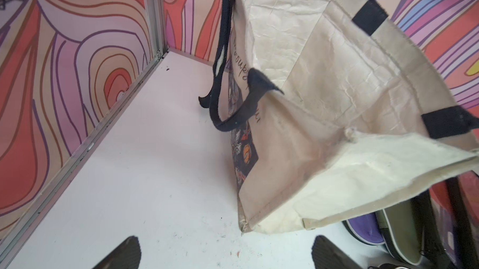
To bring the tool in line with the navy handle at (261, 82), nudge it right.
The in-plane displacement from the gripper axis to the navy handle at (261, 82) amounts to 3.3 cm right and 6.4 cm up.
